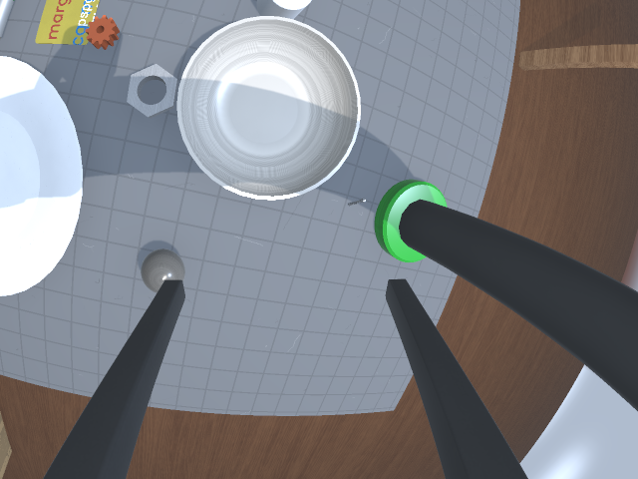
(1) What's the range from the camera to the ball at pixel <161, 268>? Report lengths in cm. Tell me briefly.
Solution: 25.6 centimetres or so.
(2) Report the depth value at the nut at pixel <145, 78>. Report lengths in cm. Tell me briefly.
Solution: 22.5 centimetres from the camera.
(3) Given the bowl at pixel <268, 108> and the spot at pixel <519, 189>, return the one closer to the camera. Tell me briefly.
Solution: The bowl at pixel <268, 108> is closer.
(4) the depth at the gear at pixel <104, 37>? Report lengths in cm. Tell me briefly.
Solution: Estimated at 20.0 centimetres.
